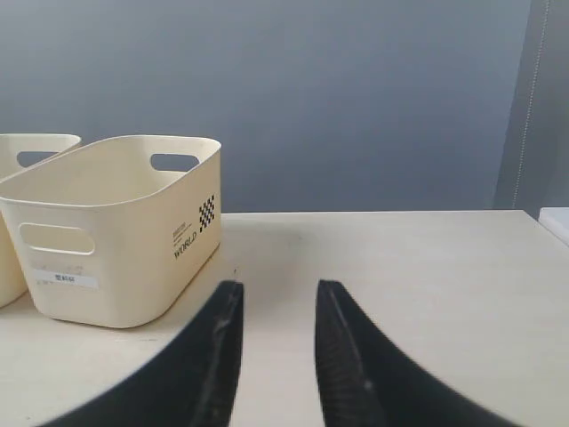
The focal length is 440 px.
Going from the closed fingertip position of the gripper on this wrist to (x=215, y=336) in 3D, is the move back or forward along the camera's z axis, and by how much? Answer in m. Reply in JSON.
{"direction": "back", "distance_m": 0.034}

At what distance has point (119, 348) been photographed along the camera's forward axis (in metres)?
0.436

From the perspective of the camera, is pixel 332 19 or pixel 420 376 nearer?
pixel 420 376

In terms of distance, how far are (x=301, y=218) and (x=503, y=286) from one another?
0.306 m

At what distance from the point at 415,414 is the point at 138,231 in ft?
1.280

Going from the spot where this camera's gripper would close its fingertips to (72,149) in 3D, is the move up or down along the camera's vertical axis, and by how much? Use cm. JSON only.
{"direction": "up", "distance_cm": 9.1}

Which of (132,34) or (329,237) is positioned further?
(132,34)

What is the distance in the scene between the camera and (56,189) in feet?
1.742

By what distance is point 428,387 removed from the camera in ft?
0.232

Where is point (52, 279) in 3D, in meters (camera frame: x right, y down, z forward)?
(-0.235, 0.086, 0.449)

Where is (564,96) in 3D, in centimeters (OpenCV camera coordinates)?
(54.5, -19.0, 85.6)

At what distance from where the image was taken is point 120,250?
41.6cm

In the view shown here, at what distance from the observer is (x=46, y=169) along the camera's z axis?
521 millimetres

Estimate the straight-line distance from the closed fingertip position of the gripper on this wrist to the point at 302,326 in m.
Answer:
0.357

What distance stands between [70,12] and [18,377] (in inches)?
29.23

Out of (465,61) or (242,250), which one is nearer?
(242,250)

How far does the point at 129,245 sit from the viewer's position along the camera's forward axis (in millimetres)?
418

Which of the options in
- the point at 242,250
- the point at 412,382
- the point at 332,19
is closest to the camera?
the point at 412,382

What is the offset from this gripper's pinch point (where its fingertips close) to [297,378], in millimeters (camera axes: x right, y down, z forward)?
(13, 132, 273)

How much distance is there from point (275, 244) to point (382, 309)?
0.648 feet

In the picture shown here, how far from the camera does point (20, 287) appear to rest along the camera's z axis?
514 millimetres

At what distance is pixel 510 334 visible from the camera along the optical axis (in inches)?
17.39

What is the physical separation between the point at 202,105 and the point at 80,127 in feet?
0.932

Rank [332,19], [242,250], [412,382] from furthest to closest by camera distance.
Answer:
[332,19]
[242,250]
[412,382]

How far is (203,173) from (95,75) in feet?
1.823

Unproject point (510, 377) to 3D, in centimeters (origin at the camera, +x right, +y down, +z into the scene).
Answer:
(20.0, 16.1, 39.0)

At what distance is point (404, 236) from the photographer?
643mm
